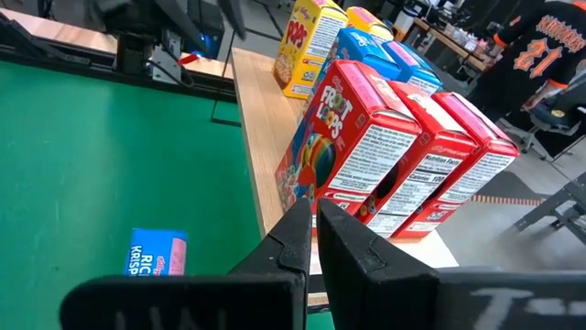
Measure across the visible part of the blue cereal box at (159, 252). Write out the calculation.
Actual size ≈ 3.8 cm
Endpoints: (129, 251), (185, 254)
Size in pixels = √((185 − 129)² + (254 − 251)²) = 56 px
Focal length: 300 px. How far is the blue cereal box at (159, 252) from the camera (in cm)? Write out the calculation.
Depth = focal length × actual size ÷ size in pixels = 300 × 3.8 ÷ 56 = 20.4 cm
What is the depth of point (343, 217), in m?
0.087
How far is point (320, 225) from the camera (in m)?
0.094
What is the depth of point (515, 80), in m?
2.381
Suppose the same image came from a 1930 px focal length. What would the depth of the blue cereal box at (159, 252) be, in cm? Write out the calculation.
Depth = focal length × actual size ÷ size in pixels = 1930 × 3.8 ÷ 56 = 131.0 cm
